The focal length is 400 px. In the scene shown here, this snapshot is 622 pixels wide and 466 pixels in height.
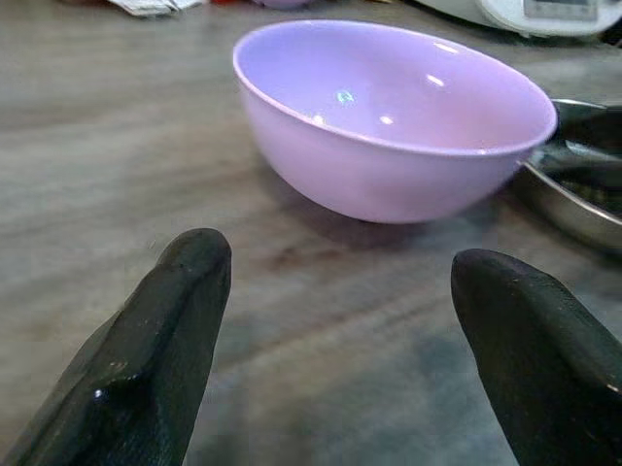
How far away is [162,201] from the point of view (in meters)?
0.184

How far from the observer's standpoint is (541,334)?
0.067 meters

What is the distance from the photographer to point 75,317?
0.134m

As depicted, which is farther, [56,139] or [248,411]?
[56,139]

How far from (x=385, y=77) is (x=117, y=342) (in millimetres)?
215

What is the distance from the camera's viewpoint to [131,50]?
0.319 meters

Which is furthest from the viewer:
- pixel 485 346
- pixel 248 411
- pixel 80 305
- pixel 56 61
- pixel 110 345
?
pixel 56 61

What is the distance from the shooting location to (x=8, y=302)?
0.135m

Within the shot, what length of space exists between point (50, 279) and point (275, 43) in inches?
5.86

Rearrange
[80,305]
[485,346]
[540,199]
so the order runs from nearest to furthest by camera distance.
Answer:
[485,346], [80,305], [540,199]

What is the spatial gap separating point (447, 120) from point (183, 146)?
14.9cm

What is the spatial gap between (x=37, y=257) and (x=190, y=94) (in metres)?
0.160

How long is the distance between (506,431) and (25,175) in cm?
21.8

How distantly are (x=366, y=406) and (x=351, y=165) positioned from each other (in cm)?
7.9

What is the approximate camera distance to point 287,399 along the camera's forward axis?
122 mm

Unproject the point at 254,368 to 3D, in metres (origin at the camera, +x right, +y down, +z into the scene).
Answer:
(-0.020, 0.045, 0.128)

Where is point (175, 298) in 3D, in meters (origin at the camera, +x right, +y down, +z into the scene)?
(-0.024, 0.012, 0.069)

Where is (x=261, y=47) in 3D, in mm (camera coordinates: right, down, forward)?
(-26, -90, 192)

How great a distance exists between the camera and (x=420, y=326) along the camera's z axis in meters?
0.147

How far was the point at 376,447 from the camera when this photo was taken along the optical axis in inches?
4.50

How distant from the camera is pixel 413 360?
13.7 centimetres

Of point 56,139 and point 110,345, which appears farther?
point 56,139
